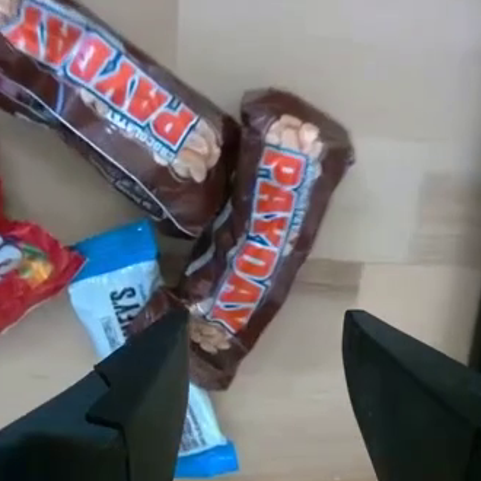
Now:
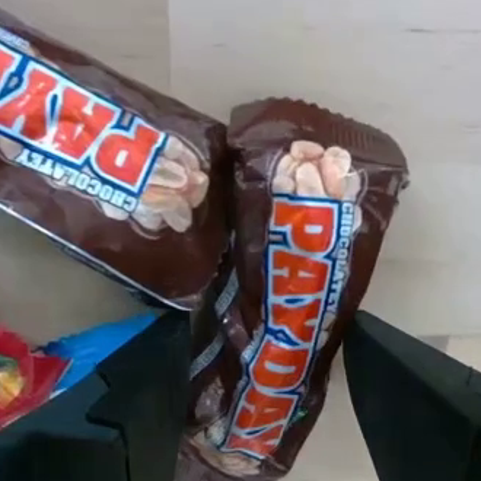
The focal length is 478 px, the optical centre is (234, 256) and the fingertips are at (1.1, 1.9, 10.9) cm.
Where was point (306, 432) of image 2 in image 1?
[268, 320]
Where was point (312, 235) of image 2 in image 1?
[287, 174]
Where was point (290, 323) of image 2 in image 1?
[265, 231]
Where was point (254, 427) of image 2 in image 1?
[231, 302]
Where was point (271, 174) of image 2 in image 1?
[266, 131]
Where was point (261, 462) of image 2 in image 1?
[232, 337]
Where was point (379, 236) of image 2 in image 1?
[332, 187]
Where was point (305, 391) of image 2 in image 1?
[271, 285]
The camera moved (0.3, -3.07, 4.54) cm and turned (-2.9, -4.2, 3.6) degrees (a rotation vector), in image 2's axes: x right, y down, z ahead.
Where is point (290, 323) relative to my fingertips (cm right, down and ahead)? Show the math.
Same point in image 1: (265, 231)
Lens distortion: small
With the camera's turn undone = (265, 231) rotated by (2.9, 4.2, -3.6) degrees = (298, 203)
Disparity in y = 203 - 323 = -120 px
Pixels from centre = 203 - 256 = -53 px
Depth = (focal length * move down - pixels from centre * move ahead) / disparity = (478 * (-3.07) - (-53) * 4.54) / (-120) = (-1467.46 - (-240.62)) / (-120) = -1226.84 / (-120) = 10.2 cm
Right of the camera = (x - centre x) * depth / focal length = (290 - 234) * 10.2 / 478 = 1.2 cm
Down from the camera = (y - centre y) * depth / focal length = (323 - 256) * 10.2 / 478 = 1.4 cm
Offset = (right, down, depth) - fingertips = (1.2, 1.4, 10.2) - (1.1, 1.9, 10.9) = (0.1, -0.5, -0.7) cm
Between the fingers? yes
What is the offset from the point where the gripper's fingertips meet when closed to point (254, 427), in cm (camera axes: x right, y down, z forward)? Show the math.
Same point in image 1: (231, 302)
Lens distortion: small
With the camera's turn undone = (231, 302) rotated by (2.9, 4.2, -3.6) degrees = (268, 277)
Disparity in y = 277 - 427 = -150 px
Pixels from centre = 277 - 256 = 21 px
Depth = (focal length * move down - pixels from centre * move ahead) / disparity = (478 * (-3.07) - 21 * 4.54) / (-150) = (-1467.46 - 95.34) / (-150) = -1562.8 / (-150) = 10.4 cm
Right of the camera = (x - centre x) * depth / focal length = (254 - 234) * 10.4 / 478 = 0.4 cm
Down from the camera = (y - centre y) * depth / focal length = (427 - 256) * 10.4 / 478 = 3.7 cm
Offset = (right, down, depth) - fingertips = (0.4, 3.7, 10.4) - (1.1, 1.9, 10.9) = (-0.7, 1.8, -0.5) cm
Between the fingers? maybe
